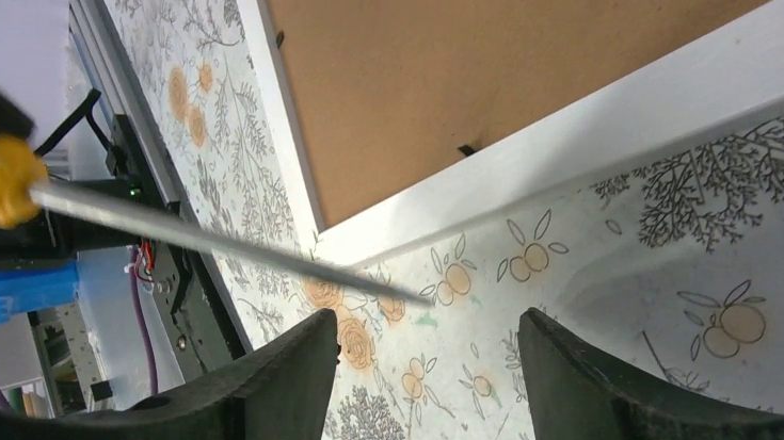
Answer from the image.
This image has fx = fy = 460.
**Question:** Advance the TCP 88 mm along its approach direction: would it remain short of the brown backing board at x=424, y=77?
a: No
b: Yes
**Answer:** a

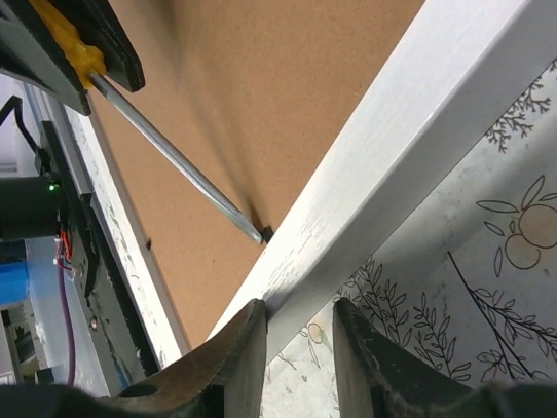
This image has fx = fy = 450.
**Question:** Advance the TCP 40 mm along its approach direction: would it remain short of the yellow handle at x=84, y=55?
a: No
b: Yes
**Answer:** b

